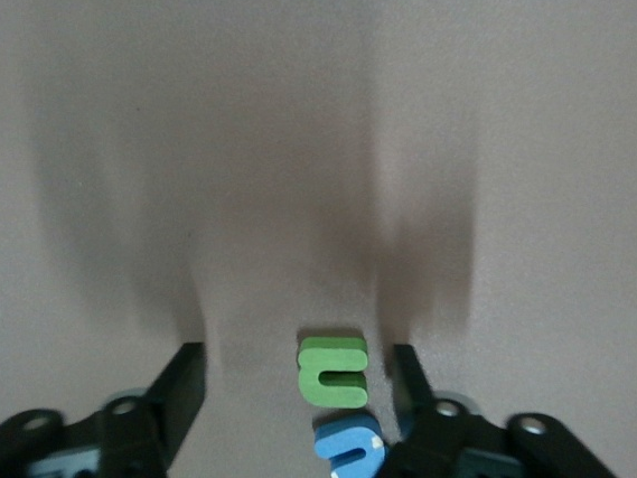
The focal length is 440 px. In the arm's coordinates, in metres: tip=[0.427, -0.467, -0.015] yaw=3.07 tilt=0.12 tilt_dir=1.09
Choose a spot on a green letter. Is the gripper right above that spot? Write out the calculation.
Green letter: at (333, 369)
Going straight down, the gripper lands at: (297, 378)
Error right in the image ≈ 0.014 m
Error up in the image ≈ 0.010 m
Image right, in the arm's axes = (cos(yaw), sin(yaw)) = (cos(3.07), sin(3.07)) = (-0.997, 0.072)
Image up, in the arm's axes = (-sin(yaw), cos(yaw)) = (-0.072, -0.997)
Move = error right · image right + error up · image up = 0.014 · (-0.997, 0.072) + 0.010 · (-0.072, -0.997) = (-0.015, -0.009) m
Goal = tip + move = (0.427, -0.467) + (-0.015, -0.009) = (0.412, -0.476) m
Length of the move = √((-0.015)² + (-0.009)²) = 0.017 m
Lined up (within 0.02 m)? 0.017 < 0.02, so yes
